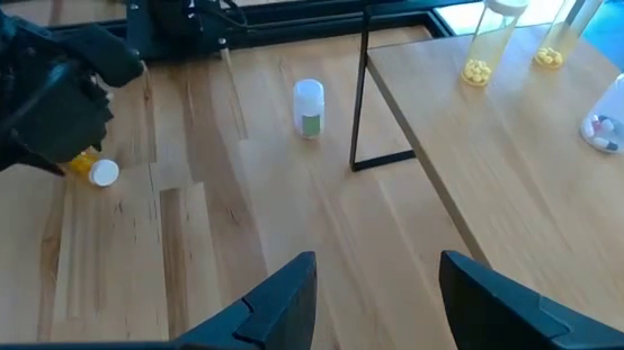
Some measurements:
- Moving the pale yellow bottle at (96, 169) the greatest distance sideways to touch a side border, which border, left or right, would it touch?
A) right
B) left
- A) right
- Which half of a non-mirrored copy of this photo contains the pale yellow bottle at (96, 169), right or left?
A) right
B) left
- B) left
